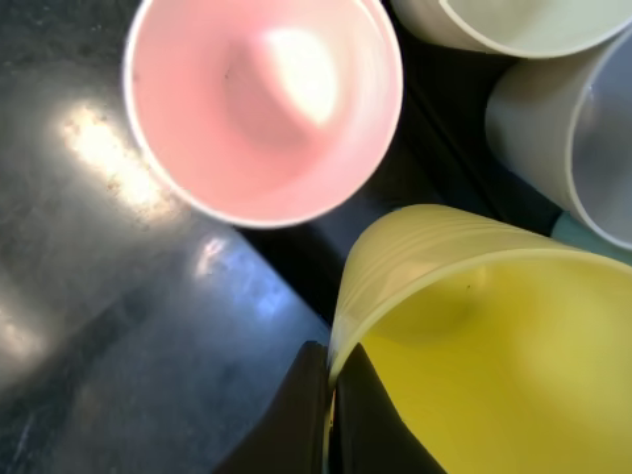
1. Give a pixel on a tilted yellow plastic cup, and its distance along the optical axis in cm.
x=528, y=344, 13.3cm
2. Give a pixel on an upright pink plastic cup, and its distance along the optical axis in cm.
x=265, y=107, 18.7cm
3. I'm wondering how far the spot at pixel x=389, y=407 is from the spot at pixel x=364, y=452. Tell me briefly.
They're about 1.4cm apart.
